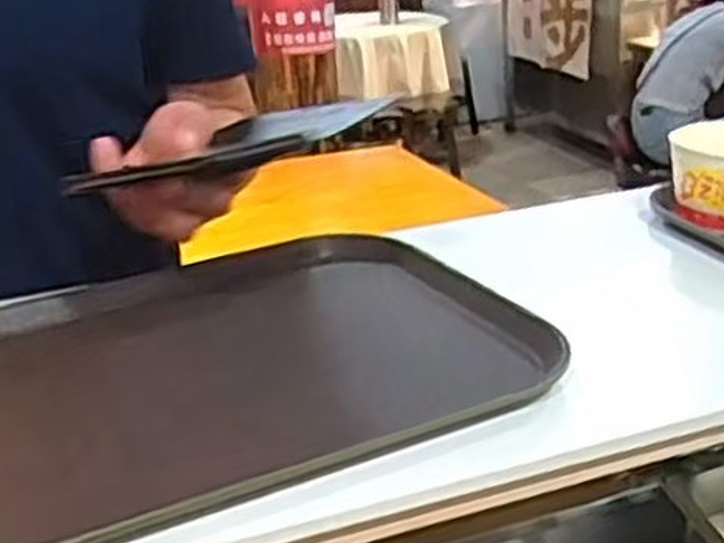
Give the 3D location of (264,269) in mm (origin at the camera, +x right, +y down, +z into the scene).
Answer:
(-74, -2, 809)

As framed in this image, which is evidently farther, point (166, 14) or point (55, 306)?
point (166, 14)

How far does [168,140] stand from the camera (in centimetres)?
72.7

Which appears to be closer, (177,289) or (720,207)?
(177,289)

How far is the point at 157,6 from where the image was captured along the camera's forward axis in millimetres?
977

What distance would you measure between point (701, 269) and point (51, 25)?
0.56m

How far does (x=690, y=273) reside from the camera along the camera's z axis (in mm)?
824

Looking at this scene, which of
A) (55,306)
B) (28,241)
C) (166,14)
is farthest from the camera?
(166,14)

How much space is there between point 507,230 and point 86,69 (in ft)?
1.37

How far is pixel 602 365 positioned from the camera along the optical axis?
2.837 feet

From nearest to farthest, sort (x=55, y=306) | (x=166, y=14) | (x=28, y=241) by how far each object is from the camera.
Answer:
(x=55, y=306)
(x=28, y=241)
(x=166, y=14)

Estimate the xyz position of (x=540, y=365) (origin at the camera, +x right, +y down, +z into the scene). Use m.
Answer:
(0.113, 0.060, 0.671)

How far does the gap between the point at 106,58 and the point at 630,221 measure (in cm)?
47.9

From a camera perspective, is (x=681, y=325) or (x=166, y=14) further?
(x=166, y=14)

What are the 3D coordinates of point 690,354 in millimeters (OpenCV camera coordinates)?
(254, 64, 816)

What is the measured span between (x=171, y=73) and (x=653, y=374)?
51.4cm

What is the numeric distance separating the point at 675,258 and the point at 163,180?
417mm

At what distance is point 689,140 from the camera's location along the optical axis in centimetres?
91.8

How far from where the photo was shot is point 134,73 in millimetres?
949

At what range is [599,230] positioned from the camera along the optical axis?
952 mm

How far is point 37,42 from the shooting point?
2.840ft

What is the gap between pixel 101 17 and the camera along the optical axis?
2.953 feet

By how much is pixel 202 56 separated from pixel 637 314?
0.47m
